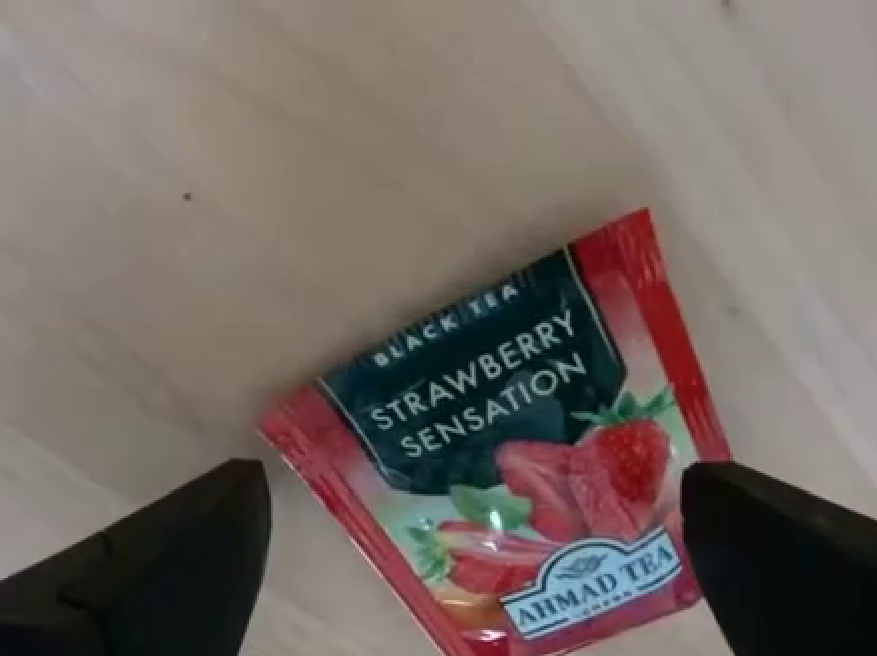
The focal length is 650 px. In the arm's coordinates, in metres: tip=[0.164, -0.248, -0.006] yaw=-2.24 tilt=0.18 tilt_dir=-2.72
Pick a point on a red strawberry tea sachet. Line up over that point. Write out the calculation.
Red strawberry tea sachet: pixel (510, 460)
Going straight down, the gripper lands at: (474, 470)
Gap right in the image ≈ 0.007 m
Gap up in the image ≈ 0.001 m
Image right, in the arm's axes = (cos(yaw), sin(yaw)) = (cos(-2.24), sin(-2.24)) = (-0.620, -0.784)
Image up, in the arm's axes = (-sin(yaw), cos(yaw)) = (0.784, -0.620)
Move = gap right · image right + gap up · image up = 0.007 · (-0.620, -0.784) + 0.001 · (0.784, -0.620) = (-0.004, -0.006) m
Target = tip + move = (0.164, -0.248) + (-0.004, -0.006) = (0.160, -0.254) m
Distance to move = √((-0.004)² + (-0.006)²) = 0.007 m
Lined up before the move (within 0.02 m)? 0.007 < 0.02, so yes
